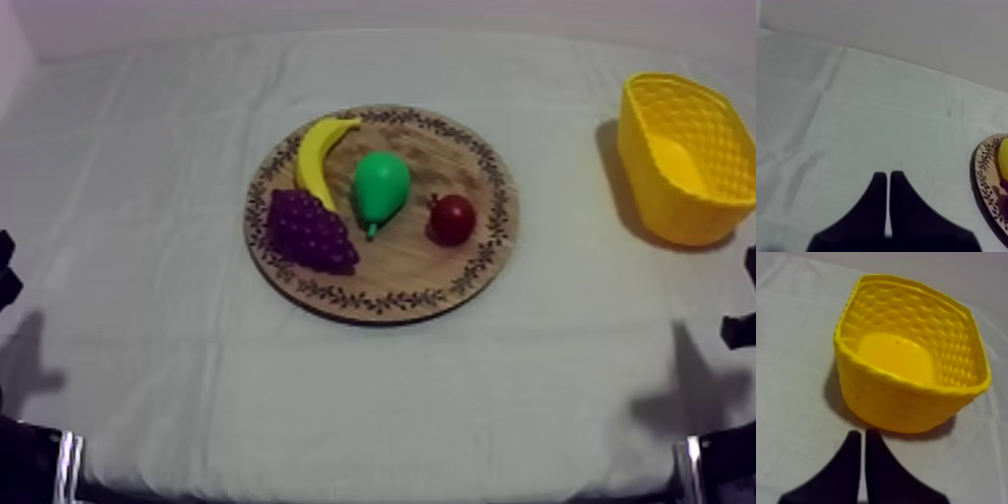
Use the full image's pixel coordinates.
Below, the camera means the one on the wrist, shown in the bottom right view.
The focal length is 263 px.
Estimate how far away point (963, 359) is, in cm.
34.9
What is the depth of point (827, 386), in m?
0.337
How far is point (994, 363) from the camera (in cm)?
47.4
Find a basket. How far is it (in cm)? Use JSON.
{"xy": [896, 403], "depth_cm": 25.1}
